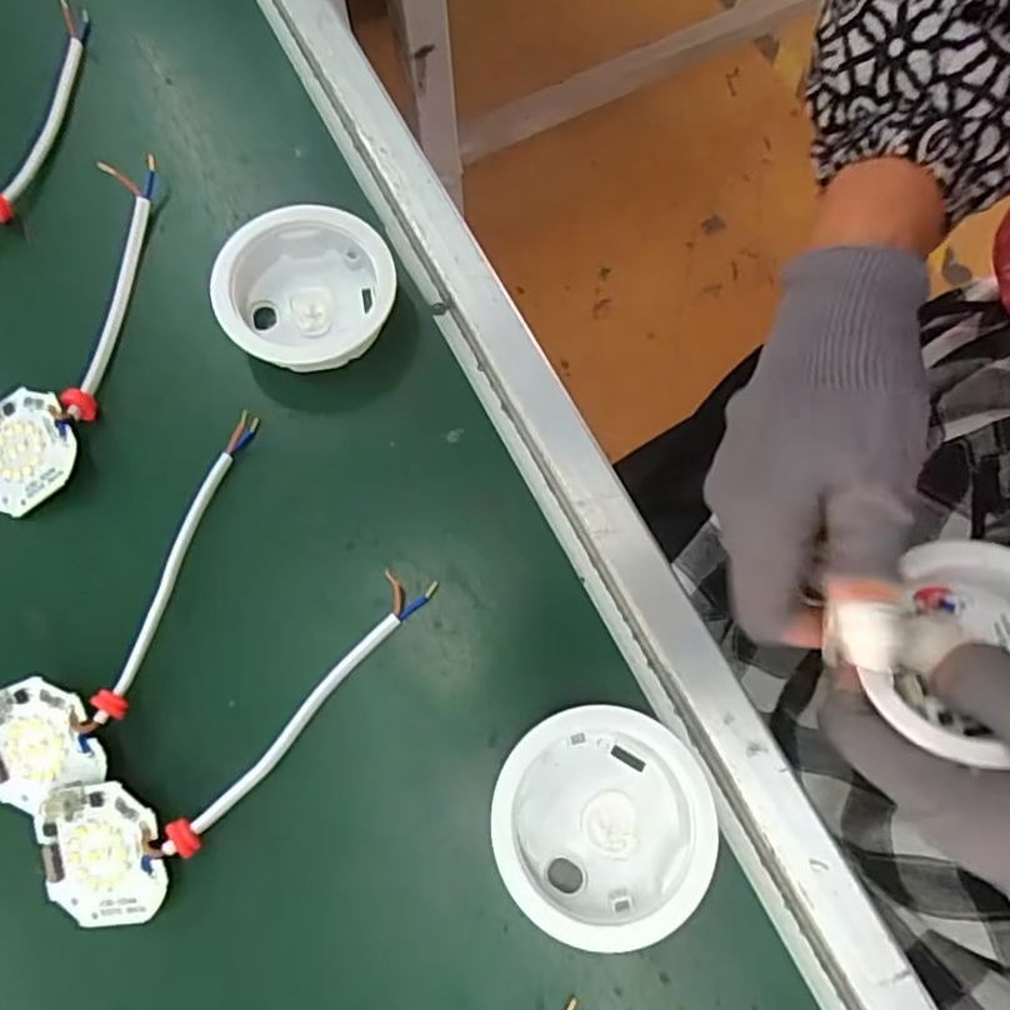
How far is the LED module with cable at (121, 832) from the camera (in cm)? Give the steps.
Opposite edges: (388, 572), (80, 926)
Actual size ≈ 16.6 cm
Size in pixels = sqrt((388 - 80)^2 + (926 - 572)^2) = 469 px
Focal length ≈ 740 px
Distance = focal length * actual size / size in pixels = 740 * 16.6 / 469 = 26.2 cm
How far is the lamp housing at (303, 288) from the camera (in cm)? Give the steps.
Opposite edges: (208, 288), (397, 288)
Actual size ≈ 7.9 cm
Size in pixels = 397 - 208 = 189 px
Distance = focal length * actual size / size in pixels = 740 * 7.9 / 189 = 30.9 cm
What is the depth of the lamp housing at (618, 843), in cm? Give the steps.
Opposite edges: (603, 705), (603, 954)
Actual size ≈ 8.6 cm
Size in pixels = 954 - 705 = 249 px
Distance = focal length * actual size / size in pixels = 740 * 8.6 / 249 = 25.6 cm
